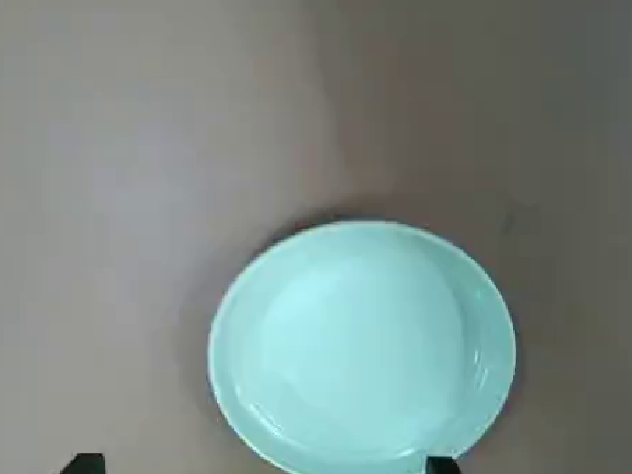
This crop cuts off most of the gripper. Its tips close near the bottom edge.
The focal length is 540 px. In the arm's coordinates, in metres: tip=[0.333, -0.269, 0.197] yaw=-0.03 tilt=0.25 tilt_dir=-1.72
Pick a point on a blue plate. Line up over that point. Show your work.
Blue plate: pixel (361, 343)
Where the gripper would land: (298, 256)
Offset right in the image ≈ 0.041 m
Offset up in the image ≈ -0.062 m
Image right, in the arm's axes = (cos(yaw), sin(yaw)) = (cos(-0.03), sin(-0.03)) = (1.000, -0.030)
Image up, in the arm's axes = (-sin(yaw), cos(yaw)) = (0.030, 1.000)
Move = offset right × image right + offset up × image up = 0.041 × (1.000, -0.030) + (-0.062) × (0.030, 1.000) = (0.039, -0.063) m
Goal = tip + move = (0.333, -0.269) + (0.039, -0.063) = (0.372, -0.332) m
Distance to move = √(0.039² + (-0.063)²) = 0.074 m
Lined up already (within 0.02 m)? 0.074 ≥ 0.02, so no
